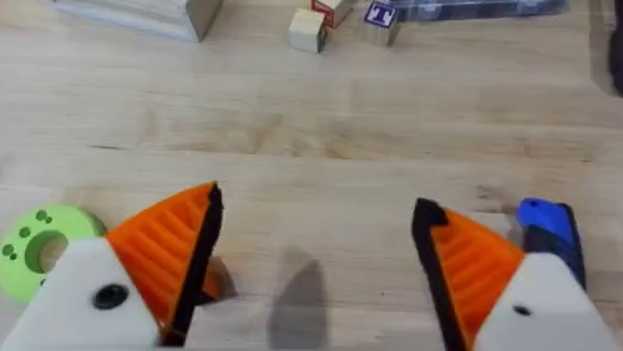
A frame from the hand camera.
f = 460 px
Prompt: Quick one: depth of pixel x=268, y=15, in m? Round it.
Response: 0.50 m

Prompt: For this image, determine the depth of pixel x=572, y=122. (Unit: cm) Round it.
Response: 44 cm

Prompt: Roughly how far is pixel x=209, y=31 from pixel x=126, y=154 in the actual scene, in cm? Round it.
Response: 16 cm

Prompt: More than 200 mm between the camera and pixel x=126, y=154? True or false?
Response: true

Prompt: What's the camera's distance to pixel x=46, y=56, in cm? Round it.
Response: 49 cm

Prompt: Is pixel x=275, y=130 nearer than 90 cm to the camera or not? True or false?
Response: true

